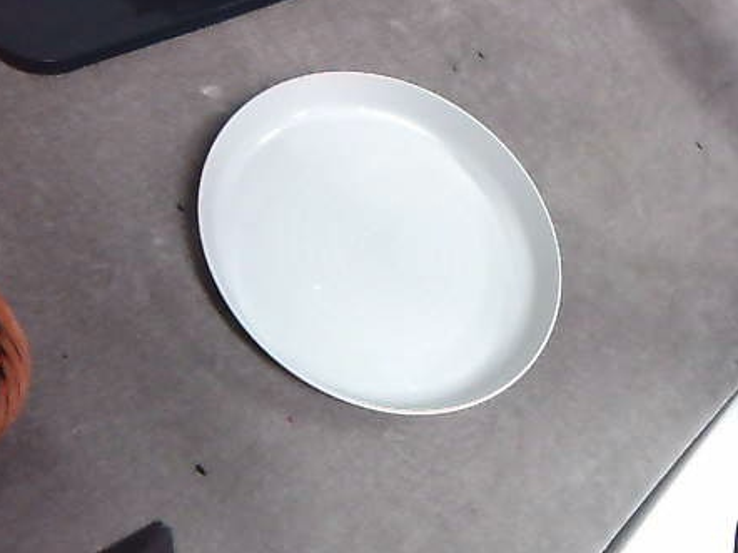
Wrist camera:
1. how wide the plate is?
18.8 cm
